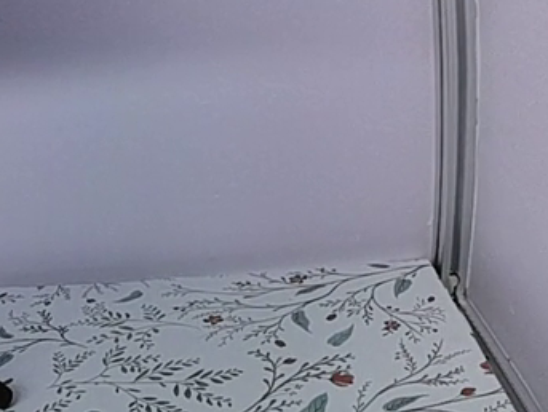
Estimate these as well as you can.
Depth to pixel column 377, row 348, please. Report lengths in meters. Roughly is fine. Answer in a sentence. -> In this image, the depth of pixel column 377, row 348 is roughly 0.38 m.
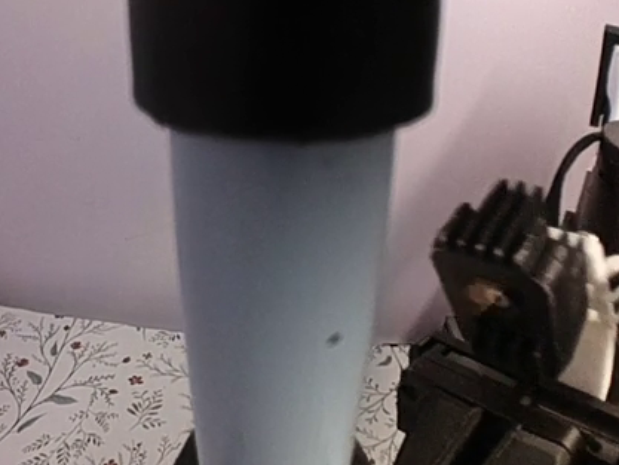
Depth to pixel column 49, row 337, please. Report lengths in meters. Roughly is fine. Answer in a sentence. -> In this image, the depth of pixel column 49, row 337 is roughly 0.59 m.
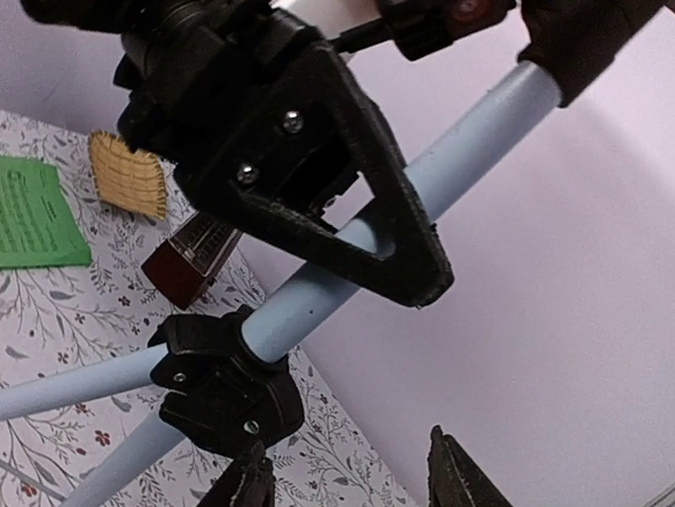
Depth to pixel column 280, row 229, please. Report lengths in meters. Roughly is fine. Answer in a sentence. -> In this image, the depth of pixel column 280, row 229 is roughly 0.11 m.
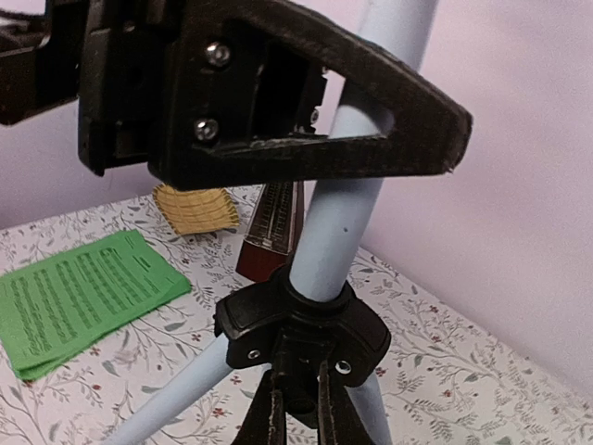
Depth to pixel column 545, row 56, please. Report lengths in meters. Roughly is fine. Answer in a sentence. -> In this image, the depth of pixel column 545, row 56 is roughly 0.34 m.
